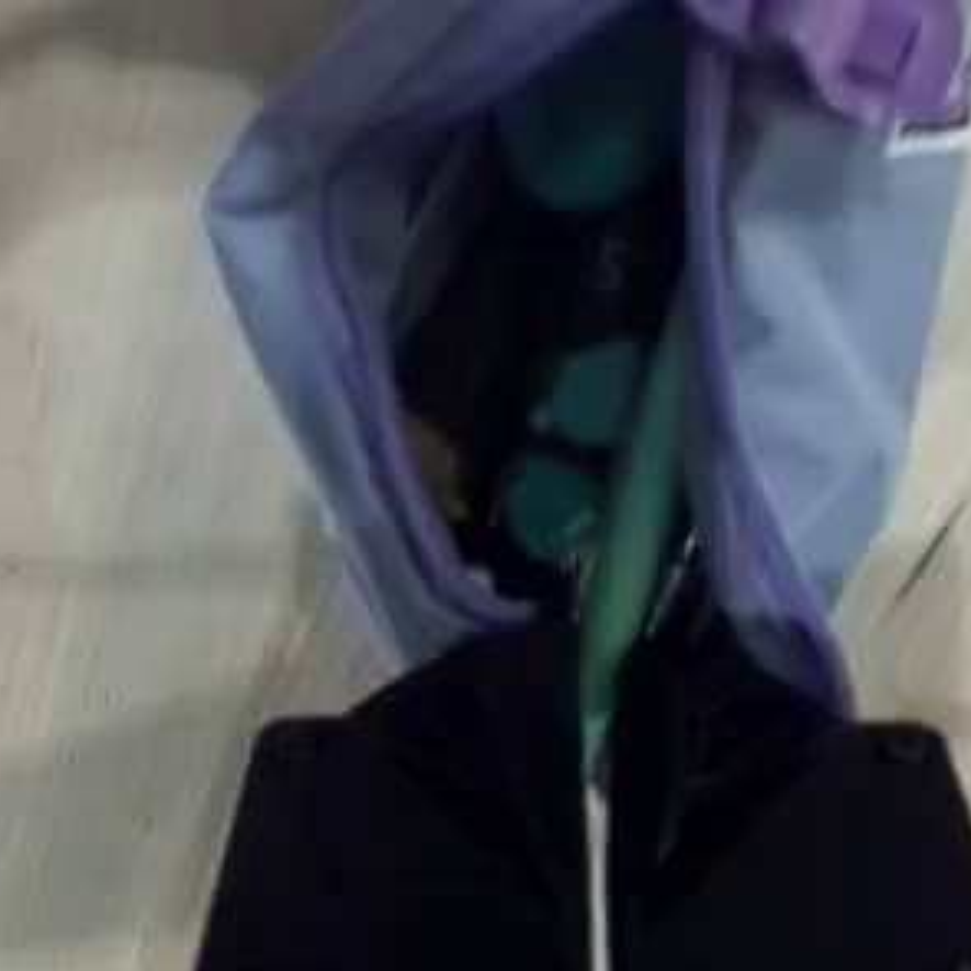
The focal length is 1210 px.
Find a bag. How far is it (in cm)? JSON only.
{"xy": [406, 209], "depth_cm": 20.6}
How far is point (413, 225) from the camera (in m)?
0.21
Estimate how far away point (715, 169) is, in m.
0.18
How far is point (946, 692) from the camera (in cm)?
30.2
